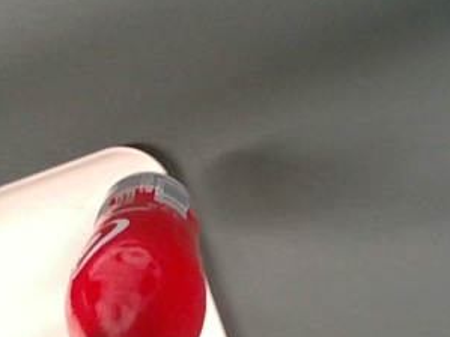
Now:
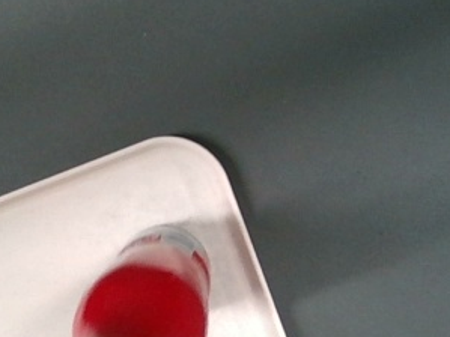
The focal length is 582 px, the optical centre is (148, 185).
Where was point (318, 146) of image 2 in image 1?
[245, 157]
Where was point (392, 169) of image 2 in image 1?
[304, 177]
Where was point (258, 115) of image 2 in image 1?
[197, 130]
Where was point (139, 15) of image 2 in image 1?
[102, 46]
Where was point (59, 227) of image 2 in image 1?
[37, 217]
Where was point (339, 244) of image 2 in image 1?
[260, 237]
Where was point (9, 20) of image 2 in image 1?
out of view
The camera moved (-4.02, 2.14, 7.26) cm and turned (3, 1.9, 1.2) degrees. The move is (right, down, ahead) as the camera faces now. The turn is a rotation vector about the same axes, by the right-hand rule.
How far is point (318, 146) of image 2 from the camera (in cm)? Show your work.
In image 1: (245, 157)
Lens distortion: small
Corrected for the turn = (245, 157) rotated by (-3, -1.9, -1.2) degrees = (225, 186)
Shift in x = 225 − 318 = -93 px
Pixels from centre = 225 − 148 = 77 px
Depth = (focal length × move right − pixels from centre × move ahead) ÷ shift = (582 × (-4.02) − 77 × 7.26) ÷ (-93) = (-2339.64 − 559.02) ÷ (-93) = -2898.66 ÷ (-93) = 31.2 cm
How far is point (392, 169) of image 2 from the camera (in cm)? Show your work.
In image 1: (304, 177)
Lens distortion: small
Corrected for the turn = (304, 177) rotated by (-3, -1.9, -1.2) degrees = (284, 204)
Shift in x = 284 − 392 = -108 px
Pixels from centre = 284 − 148 = 136 px
Depth = (focal length × move right − pixels from centre × move ahead) ÷ shift = (582 × (-4.02) − 136 × 7.26) ÷ (-108) = (-2339.64 − 987.36) ÷ (-108) = -3327 ÷ (-108) = 30.8 cm
